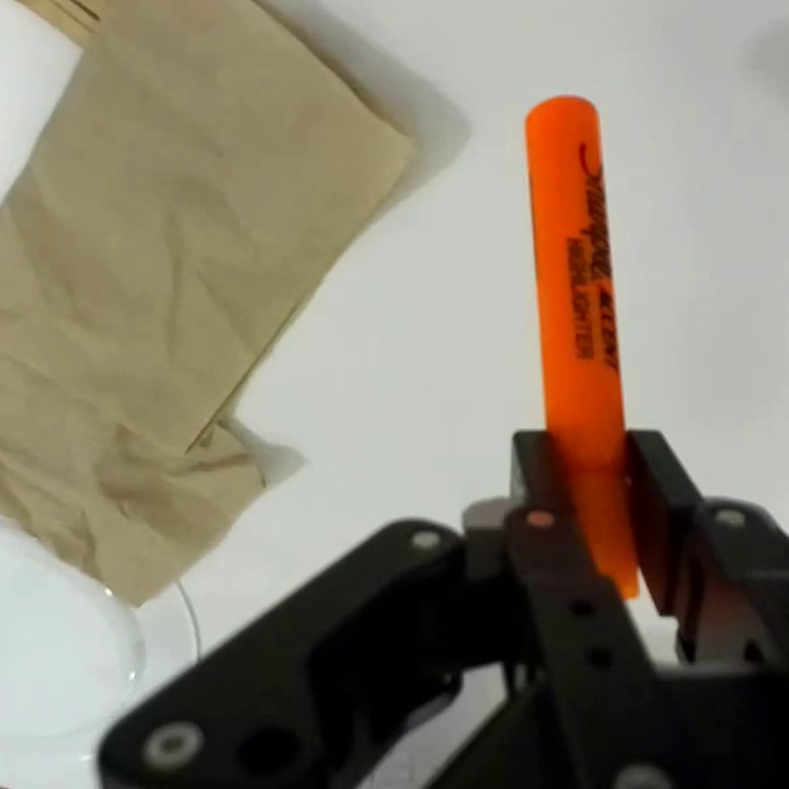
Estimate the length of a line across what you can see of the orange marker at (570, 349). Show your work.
Physical span ≈ 1.5 cm
Edge pixels: (541, 352), (617, 345)
Apparent span = √((617 − 541)² + (352 − 345)²) = 76 px
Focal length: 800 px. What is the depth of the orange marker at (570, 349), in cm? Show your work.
Distance = focal length × physical span ÷ apparent span = 800 × 1.5 ÷ 76 = 15.8 cm
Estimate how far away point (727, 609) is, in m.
0.111
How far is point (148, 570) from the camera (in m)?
0.351
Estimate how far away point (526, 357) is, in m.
0.311
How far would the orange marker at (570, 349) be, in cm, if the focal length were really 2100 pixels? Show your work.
Distance = focal length × physical span ÷ apparent span = 2100 × 1.5 ÷ 76 = 41.4 cm
